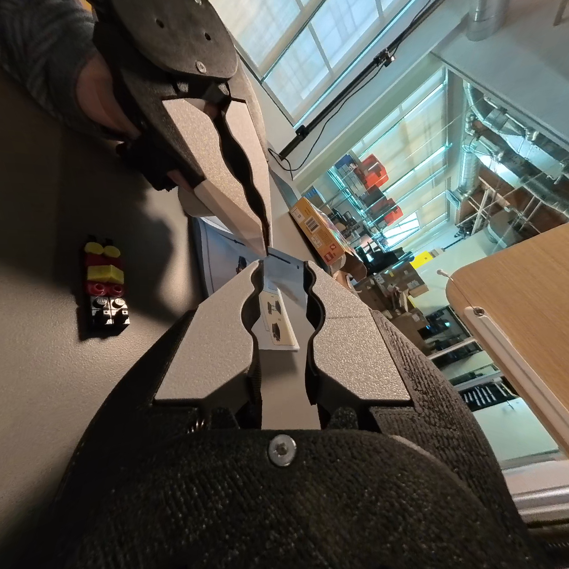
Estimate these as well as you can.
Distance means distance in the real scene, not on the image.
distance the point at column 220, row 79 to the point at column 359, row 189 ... 389 cm
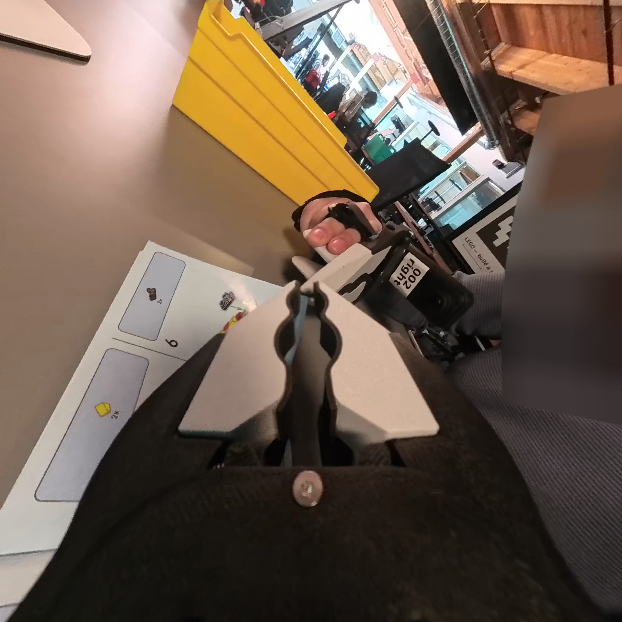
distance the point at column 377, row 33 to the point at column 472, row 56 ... 176 cm
